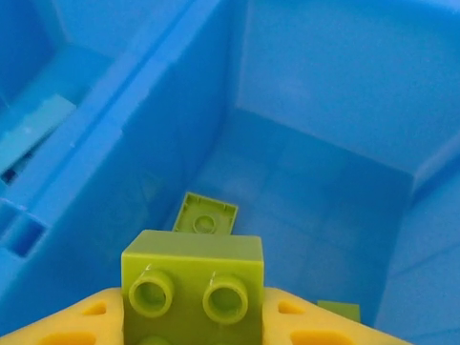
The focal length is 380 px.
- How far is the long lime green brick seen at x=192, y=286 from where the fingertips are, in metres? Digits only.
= 0.014
